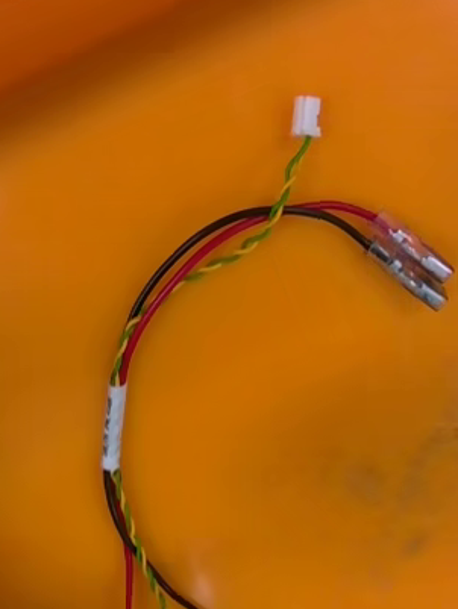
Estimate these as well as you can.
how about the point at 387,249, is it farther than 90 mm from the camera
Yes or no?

yes

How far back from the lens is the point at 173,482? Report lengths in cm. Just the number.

16.0

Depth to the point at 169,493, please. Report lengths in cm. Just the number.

16.1

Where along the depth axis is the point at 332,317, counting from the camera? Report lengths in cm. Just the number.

14.9

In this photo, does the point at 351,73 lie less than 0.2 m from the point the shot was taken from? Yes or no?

yes

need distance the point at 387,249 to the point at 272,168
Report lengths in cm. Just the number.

3.3

